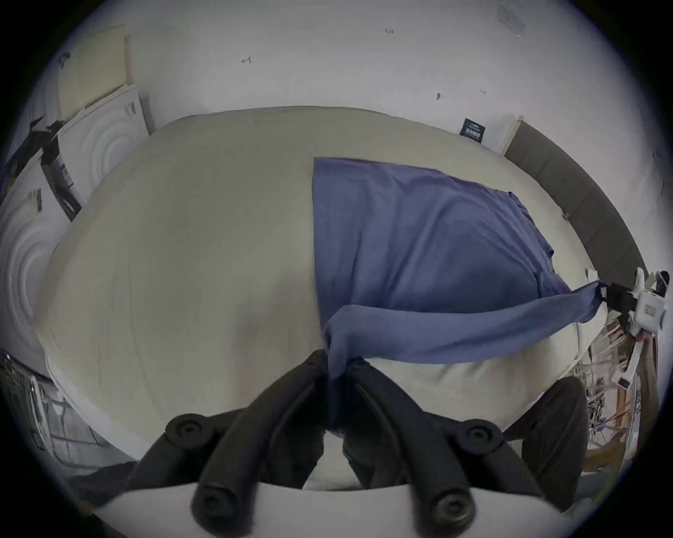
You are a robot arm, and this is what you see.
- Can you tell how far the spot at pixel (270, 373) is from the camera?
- 16.7 cm
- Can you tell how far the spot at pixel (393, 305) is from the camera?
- 21.9 cm
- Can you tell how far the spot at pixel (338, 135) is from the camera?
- 47.9 cm
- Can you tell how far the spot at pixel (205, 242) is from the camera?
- 23.4 cm
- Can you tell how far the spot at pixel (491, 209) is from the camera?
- 36.9 cm
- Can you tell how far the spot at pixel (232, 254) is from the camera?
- 23.0 cm
